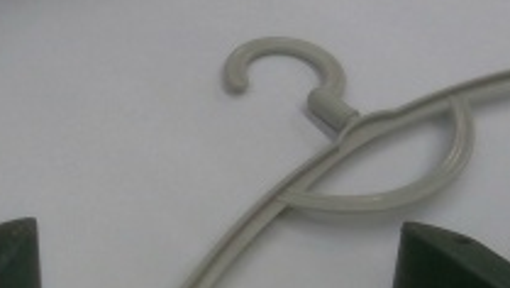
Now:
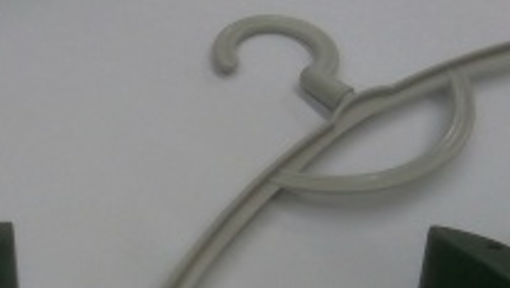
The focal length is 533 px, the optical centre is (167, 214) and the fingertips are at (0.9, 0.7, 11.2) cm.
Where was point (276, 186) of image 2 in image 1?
[283, 204]
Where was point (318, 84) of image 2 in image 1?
[325, 106]
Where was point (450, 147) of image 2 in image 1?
[450, 170]
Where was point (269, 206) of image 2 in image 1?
[275, 223]
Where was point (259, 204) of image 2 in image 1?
[265, 222]
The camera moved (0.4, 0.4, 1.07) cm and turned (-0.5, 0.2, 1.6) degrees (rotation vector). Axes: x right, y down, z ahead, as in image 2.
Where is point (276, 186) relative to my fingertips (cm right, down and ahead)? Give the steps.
In image 1: (283, 204)
Lens distortion: small
With the camera's turn undone = (283, 204) rotated by (0.5, -0.2, -1.6) degrees = (281, 196)
Shift in y = 196 - 186 = 10 px
Pixels from centre = 196 - 214 = -18 px
Depth = (focal length * move down - pixels from centre * move ahead) / shift = (533 * 0.4 - (-18) * 1.07) / 10 = (213.2 - (-19.26)) / 10 = 232.46 / 10 = 23.2 cm
Right of the camera = (x - centre x) * depth / focal length = (276 - 167) * 23.2 / 533 = 4.7 cm
Down from the camera = (y - centre y) * depth / focal length = (186 - 214) * 23.2 / 533 = -1.2 cm
From the fingertips = (right, down, depth) - fingertips = (4.7, -1.2, 23.2) - (0.9, 0.7, 11.2) = (3.8, -1.9, 12.0) cm
Between the fingers? no
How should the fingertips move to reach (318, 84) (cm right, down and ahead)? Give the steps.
In image 1: (325, 106)
Lens distortion: small
With the camera's turn undone = (325, 106) rotated by (0.5, -0.2, -1.6) degrees = (320, 97)
Shift in y = 97 - 84 = 13 px
Pixels from centre = 97 - 214 = -117 px
Depth = (focal length * move down - pixels from centre * move ahead) / shift = (533 * 0.4 - (-117) * 1.07) / 13 = (213.2 - (-125.19)) / 13 = 338.39 / 13 = 26.0 cm
Right of the camera = (x - centre x) * depth / focal length = (318 - 167) * 26.0 / 533 = 7.4 cm
Down from the camera = (y - centre y) * depth / focal length = (84 - 214) * 26.0 / 533 = -6.3 cm
From the fingertips = (right, down, depth) - fingertips = (7.4, -6.3, 26.0) - (0.9, 0.7, 11.2) = (6.5, -7.0, 14.8) cm
Between the fingers? no
